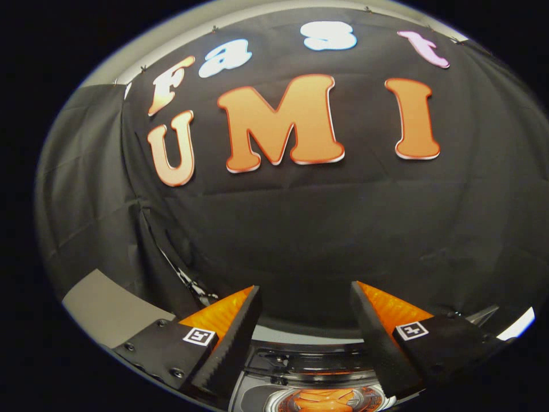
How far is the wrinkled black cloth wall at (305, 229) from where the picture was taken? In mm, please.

579

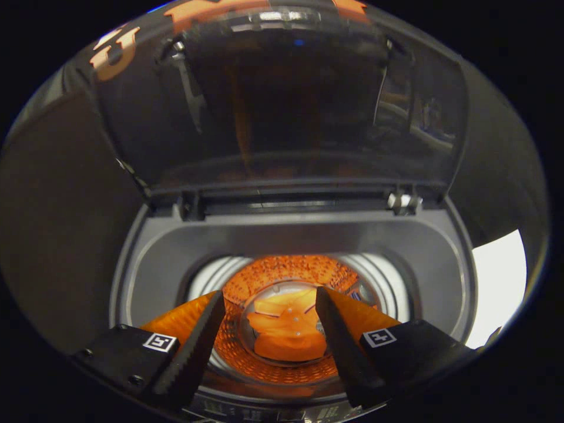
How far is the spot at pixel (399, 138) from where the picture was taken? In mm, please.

171

